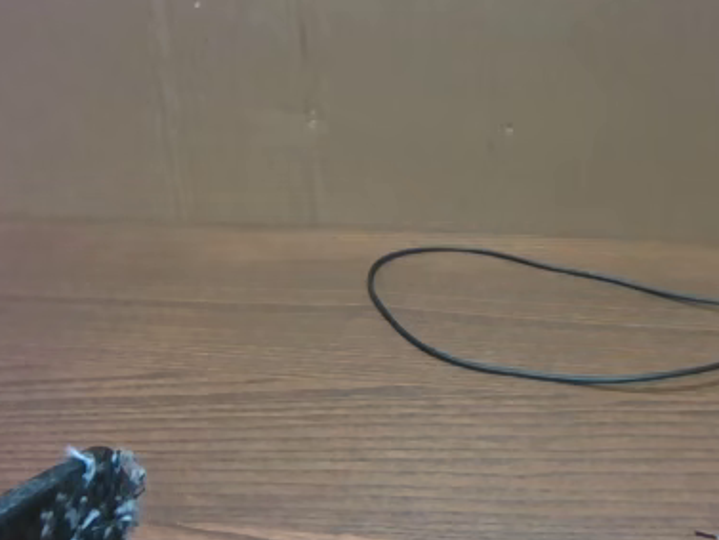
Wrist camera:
viewer distance to the brown cardboard wall at 607,71: 0.53 m
more distant: the point at 405,497 or the point at 168,140: the point at 168,140
the point at 205,270 depth from viewpoint: 0.58 m
depth to the point at 328,88: 0.59 m
